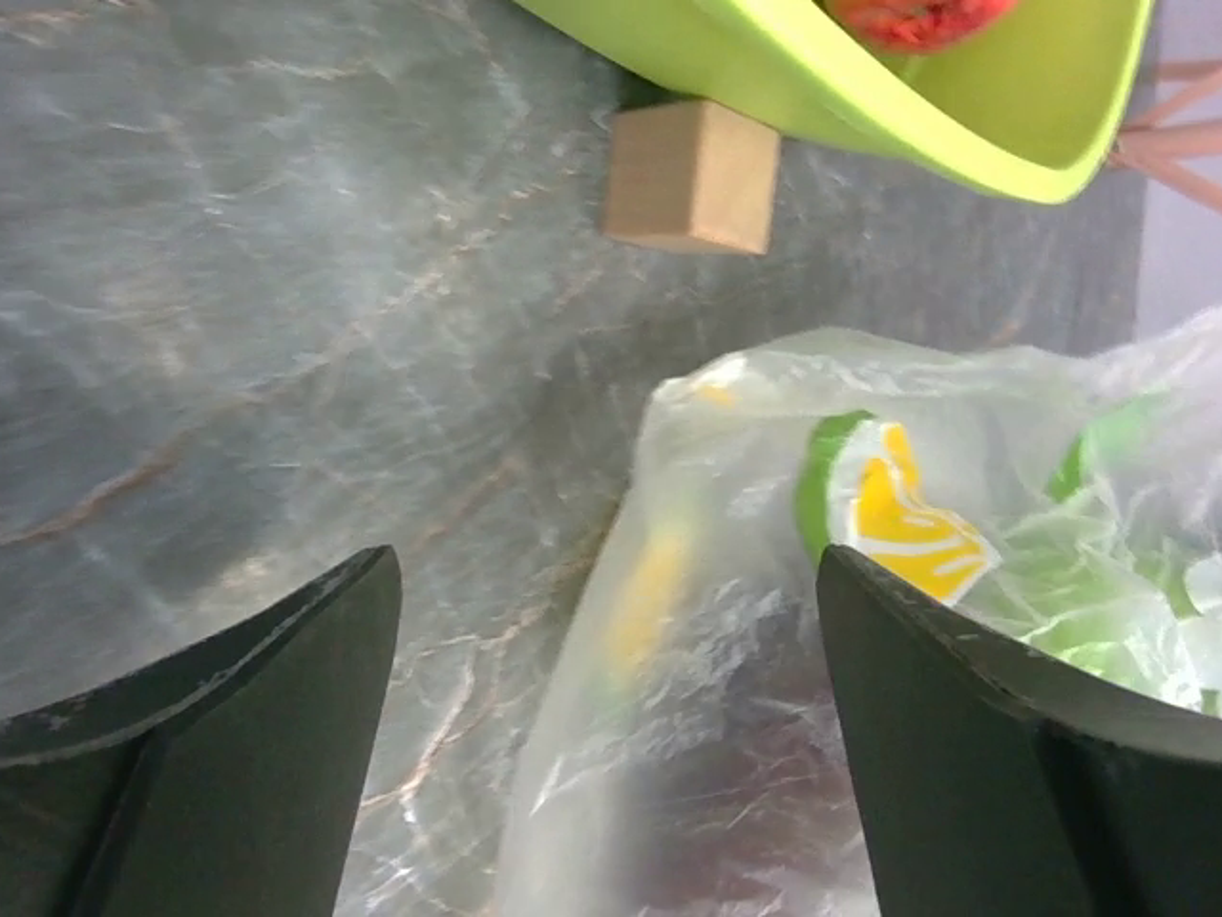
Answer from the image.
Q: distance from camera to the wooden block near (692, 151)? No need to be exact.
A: about 7in
